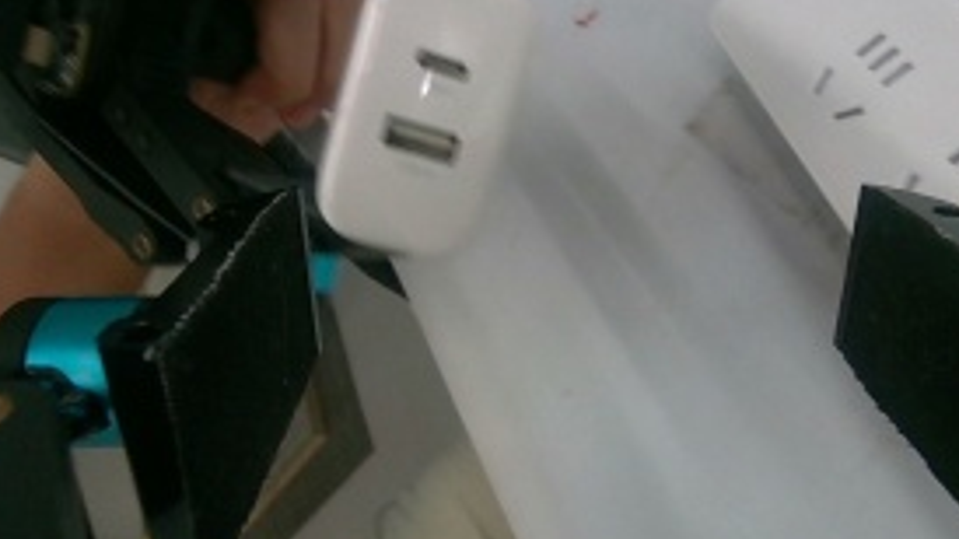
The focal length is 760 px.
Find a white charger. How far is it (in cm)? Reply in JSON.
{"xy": [439, 61], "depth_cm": 12.1}
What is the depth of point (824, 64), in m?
0.206
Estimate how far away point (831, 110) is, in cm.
20.0
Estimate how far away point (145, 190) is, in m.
0.183
